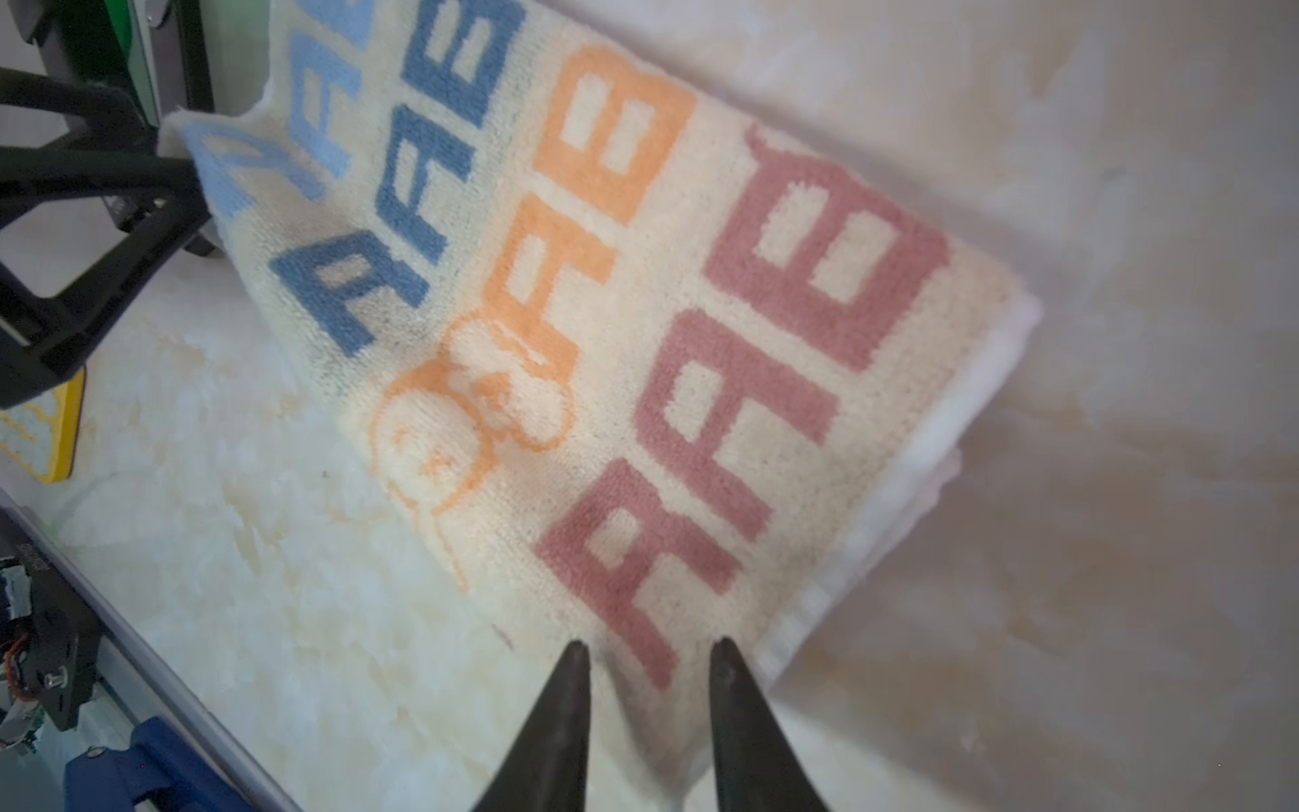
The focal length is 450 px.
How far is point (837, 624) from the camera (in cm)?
11.3
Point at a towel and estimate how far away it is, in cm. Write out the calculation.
Pixel: (633, 337)
Opposite edges: (391, 496), (727, 106)
Apparent span = sqrt((727 - 391)**2 + (496 - 106)**2) = 515 px
Physical span ~ 13.0 cm
Depth = focal length * physical span / apparent span = 450 * 13.0 / 515 = 11.4 cm
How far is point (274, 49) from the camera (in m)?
0.166
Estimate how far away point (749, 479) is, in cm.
10.7
